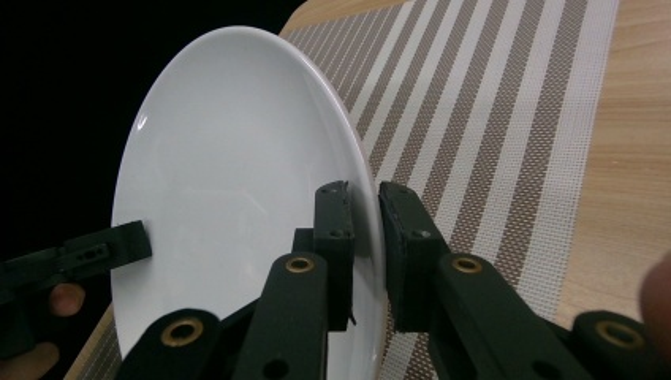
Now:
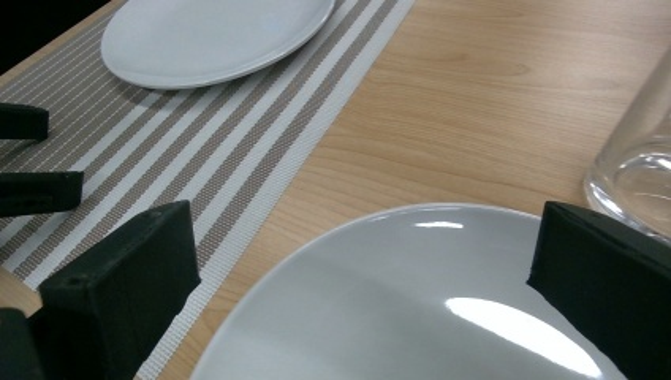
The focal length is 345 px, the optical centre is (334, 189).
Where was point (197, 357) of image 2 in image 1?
out of view
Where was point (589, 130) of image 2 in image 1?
out of view
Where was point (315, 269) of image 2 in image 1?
out of view
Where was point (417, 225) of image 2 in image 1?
out of view
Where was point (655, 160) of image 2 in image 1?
out of view
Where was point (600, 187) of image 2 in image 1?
out of view
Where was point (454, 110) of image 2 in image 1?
out of view
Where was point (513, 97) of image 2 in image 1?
out of view
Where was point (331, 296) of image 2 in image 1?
out of view
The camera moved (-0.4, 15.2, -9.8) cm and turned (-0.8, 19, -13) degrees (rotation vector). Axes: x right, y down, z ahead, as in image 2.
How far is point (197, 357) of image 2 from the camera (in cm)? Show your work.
Same point in image 1: out of view, so can't triangulate
Estimated depth ≈ 15.2 cm
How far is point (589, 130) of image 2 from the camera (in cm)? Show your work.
Same point in image 1: out of view, so can't triangulate
Estimated depth ≈ 19.1 cm
